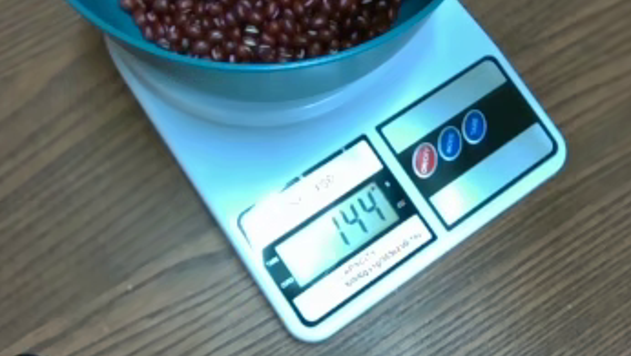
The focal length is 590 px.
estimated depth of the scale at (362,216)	254 millimeters
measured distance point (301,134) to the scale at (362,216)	44 millimeters
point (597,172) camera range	280 millimeters
